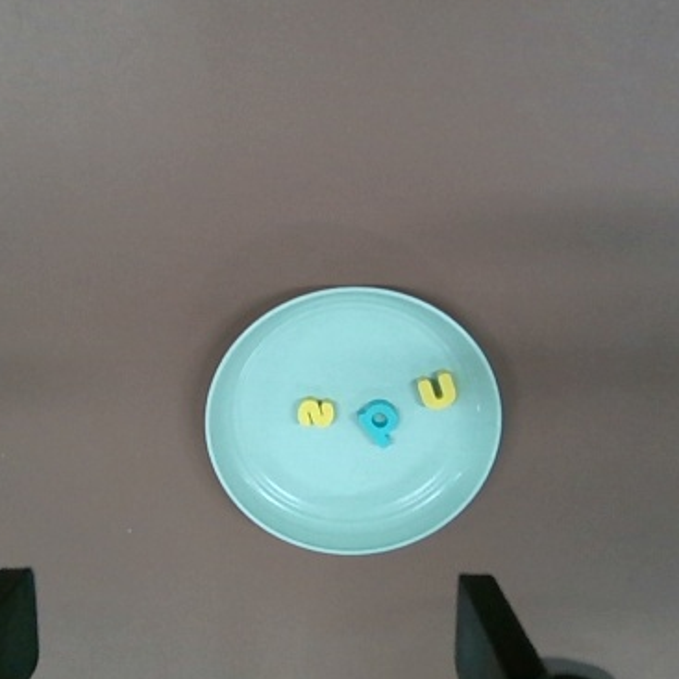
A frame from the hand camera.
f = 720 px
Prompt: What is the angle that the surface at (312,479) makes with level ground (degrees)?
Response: 2

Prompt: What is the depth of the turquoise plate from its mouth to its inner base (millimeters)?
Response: 18

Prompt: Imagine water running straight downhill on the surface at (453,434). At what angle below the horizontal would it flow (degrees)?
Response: 20

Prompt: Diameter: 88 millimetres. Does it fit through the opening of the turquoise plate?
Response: Yep

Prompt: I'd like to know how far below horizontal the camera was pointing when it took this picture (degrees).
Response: 71

